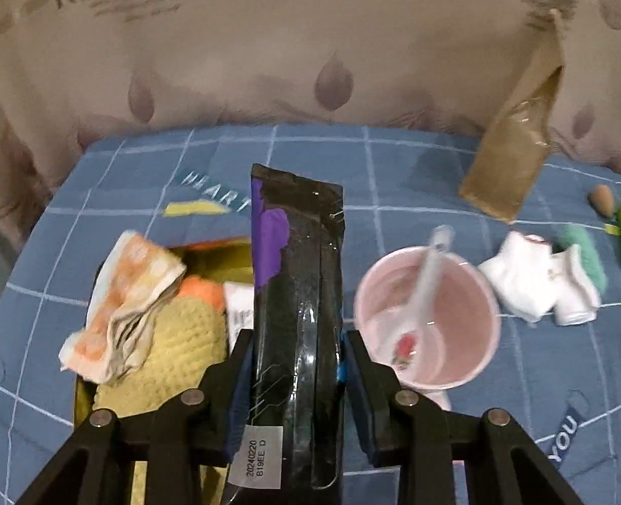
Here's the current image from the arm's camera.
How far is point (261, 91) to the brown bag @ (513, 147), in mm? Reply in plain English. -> Estimated: 319 millimeters.
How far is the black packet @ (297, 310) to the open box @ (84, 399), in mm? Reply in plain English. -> Estimated: 192 millimeters.
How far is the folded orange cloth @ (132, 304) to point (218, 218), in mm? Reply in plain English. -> Estimated: 145 millimeters.
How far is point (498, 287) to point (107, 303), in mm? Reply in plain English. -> Estimated: 327 millimeters.
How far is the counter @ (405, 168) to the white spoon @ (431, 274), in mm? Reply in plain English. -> Estimated: 201 millimeters.
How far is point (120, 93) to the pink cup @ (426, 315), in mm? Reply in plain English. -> Estimated: 488 millimeters.
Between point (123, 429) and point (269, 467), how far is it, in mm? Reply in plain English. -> My estimate is 43 millimeters.
